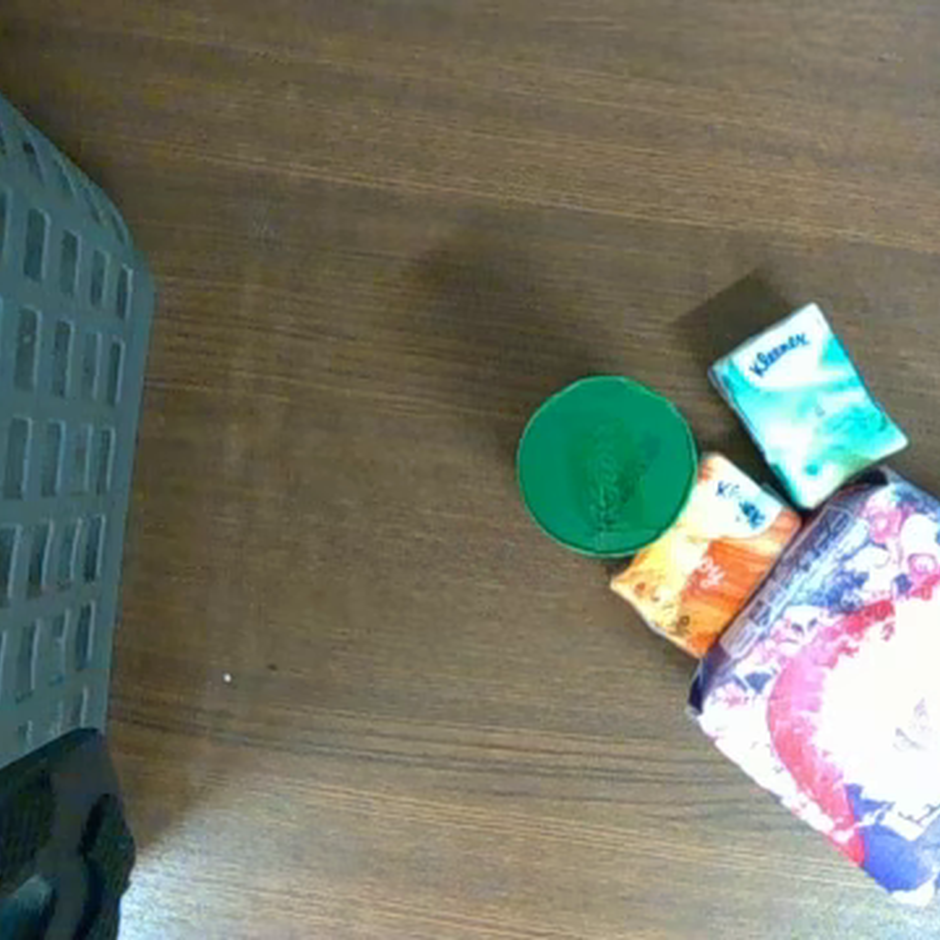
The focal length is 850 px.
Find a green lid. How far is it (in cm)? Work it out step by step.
Pixel: (607, 453)
Opposite edges: (530, 419), (677, 511)
Apparent span = √((677 − 530)² + (511 − 419)²) = 173 px
Actual span ≈ 6.3 cm
Distance = focal length × actual span ÷ apparent span = 850 × 6.3 ÷ 173 = 31.0 cm
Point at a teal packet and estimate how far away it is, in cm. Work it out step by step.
Pixel: (787, 379)
Opposite edges: (758, 334), (853, 475)
Apparent span = √((853 − 758)² + (475 − 334)²) = 170 px
Actual span ≈ 7.2 cm
Distance = focal length × actual span ÷ apparent span = 850 × 7.2 ÷ 170 = 36.0 cm
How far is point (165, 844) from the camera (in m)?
0.395
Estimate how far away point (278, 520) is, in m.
0.397
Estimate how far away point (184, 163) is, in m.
0.402
